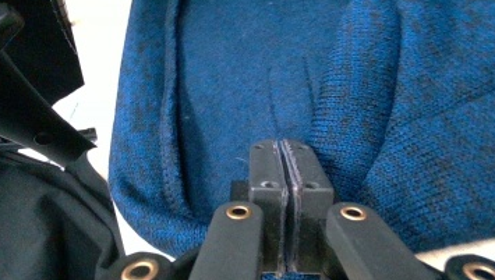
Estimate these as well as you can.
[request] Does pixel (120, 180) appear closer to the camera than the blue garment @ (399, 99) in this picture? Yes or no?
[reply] No
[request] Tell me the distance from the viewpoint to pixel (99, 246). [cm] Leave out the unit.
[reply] 24.7
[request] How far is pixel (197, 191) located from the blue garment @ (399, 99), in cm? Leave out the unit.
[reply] 8.9
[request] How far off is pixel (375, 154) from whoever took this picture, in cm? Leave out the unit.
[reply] 9.7
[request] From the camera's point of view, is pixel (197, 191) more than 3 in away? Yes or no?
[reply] Yes
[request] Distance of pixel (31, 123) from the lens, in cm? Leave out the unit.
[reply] 41.0
